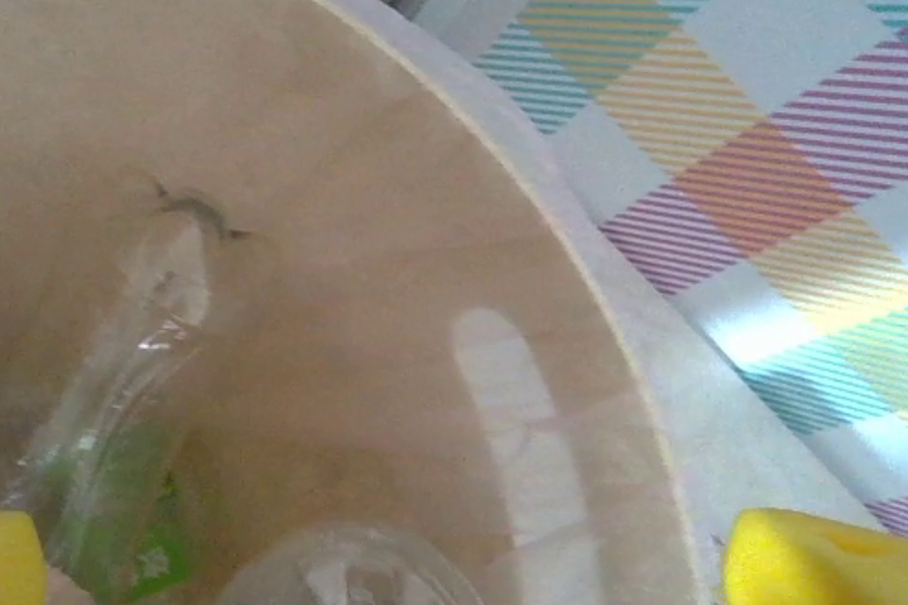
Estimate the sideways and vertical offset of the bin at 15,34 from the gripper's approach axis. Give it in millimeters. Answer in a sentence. In the tool frame, pointing the fingers straight at the bin at 15,34 calls for a shift of 82 mm left and 50 mm up.
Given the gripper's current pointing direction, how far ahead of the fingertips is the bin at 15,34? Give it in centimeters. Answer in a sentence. To be level with the bin at 15,34, the gripper must still advance 10.3 cm.
